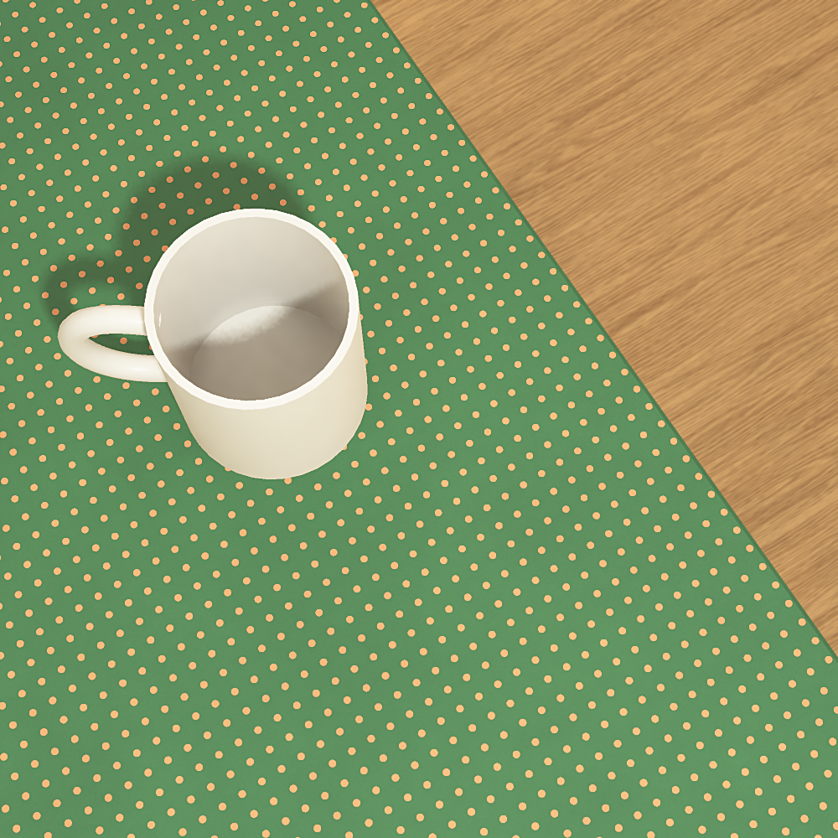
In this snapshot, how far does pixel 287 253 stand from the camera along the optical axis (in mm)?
608

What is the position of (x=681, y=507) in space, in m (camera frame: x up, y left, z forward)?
(-0.033, -0.099, 0.641)

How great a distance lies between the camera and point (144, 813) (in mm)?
610

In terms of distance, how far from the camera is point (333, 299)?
0.625 metres

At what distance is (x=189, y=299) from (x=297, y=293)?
0.047 m

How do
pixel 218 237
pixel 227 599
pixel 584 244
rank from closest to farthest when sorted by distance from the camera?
pixel 218 237 < pixel 227 599 < pixel 584 244

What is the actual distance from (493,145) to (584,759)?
1.004 metres

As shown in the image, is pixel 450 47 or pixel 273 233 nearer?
pixel 273 233

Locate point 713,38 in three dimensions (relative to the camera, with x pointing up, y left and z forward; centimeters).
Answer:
(35.2, -27.2, 157.8)

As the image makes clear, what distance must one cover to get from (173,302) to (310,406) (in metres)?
0.067

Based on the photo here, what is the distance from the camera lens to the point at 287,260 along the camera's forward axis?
614 mm

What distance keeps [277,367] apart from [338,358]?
0.306ft

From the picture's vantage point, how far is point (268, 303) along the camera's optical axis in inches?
25.94

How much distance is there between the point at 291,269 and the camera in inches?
24.48

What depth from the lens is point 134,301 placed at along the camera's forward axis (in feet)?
2.187

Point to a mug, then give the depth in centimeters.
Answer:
(245, 341), 65.7 centimeters

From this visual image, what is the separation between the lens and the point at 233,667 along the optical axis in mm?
625

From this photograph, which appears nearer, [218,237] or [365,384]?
[218,237]
